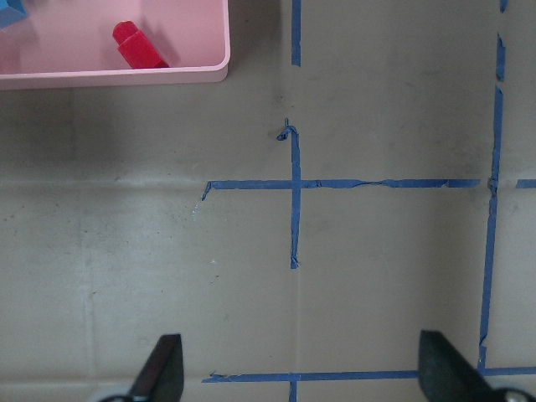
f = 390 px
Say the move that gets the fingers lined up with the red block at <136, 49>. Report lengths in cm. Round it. 15 cm to the left and 19 cm up should do it.
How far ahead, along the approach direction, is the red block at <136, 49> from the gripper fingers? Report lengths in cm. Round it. 26 cm.
